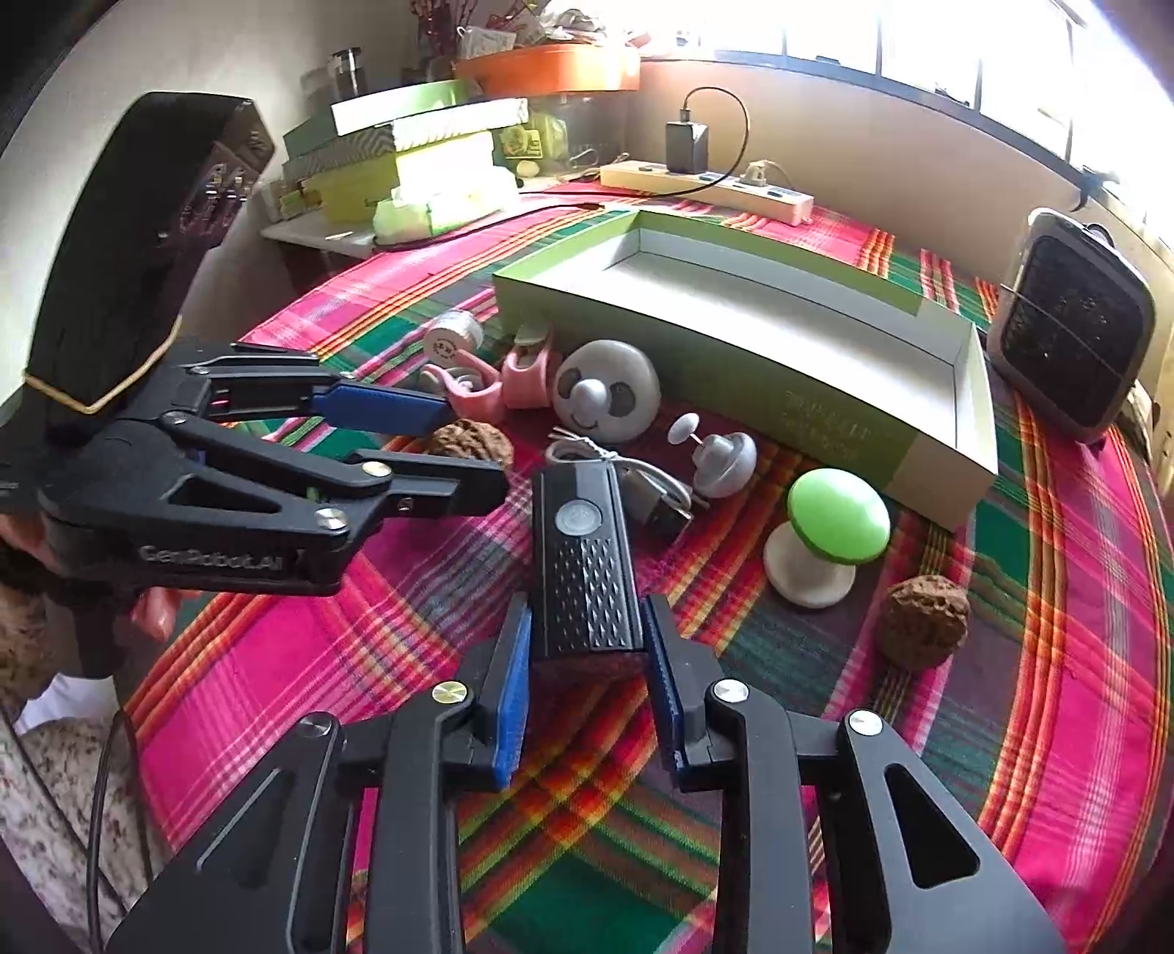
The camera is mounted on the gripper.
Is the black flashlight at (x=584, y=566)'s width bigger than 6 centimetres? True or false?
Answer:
False.
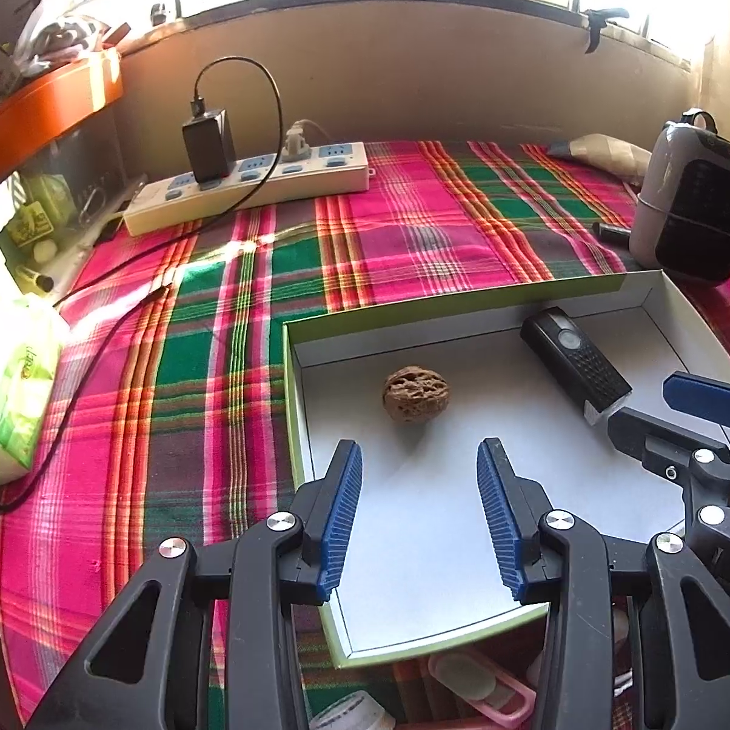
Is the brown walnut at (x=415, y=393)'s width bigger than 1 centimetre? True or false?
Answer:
True.
